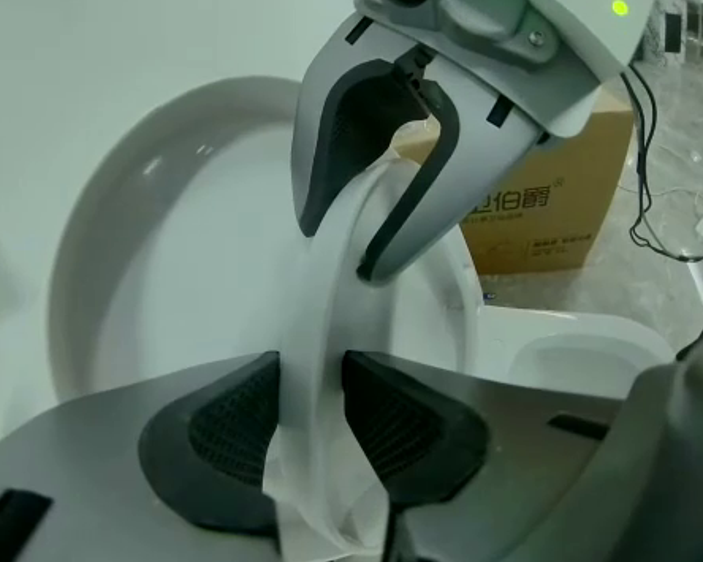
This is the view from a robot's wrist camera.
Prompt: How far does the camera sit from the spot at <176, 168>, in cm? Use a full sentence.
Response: The spot at <176, 168> appears at a camera distance of 9.3 cm.

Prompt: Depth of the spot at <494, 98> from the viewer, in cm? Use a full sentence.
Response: The z-distance from the camera to the spot at <494, 98> is 6.4 cm.

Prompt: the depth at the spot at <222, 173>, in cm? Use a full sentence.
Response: The camera sees the spot at <222, 173> at a depth of 11.9 cm.

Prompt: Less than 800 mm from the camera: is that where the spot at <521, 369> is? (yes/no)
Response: yes

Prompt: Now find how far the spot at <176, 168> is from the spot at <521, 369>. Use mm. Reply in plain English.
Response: Straight-line distance, the spot at <521, 369> to the spot at <176, 168>: 579 mm.

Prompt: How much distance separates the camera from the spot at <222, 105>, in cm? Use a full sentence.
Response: The spot at <222, 105> is at a depth of 9.9 cm.

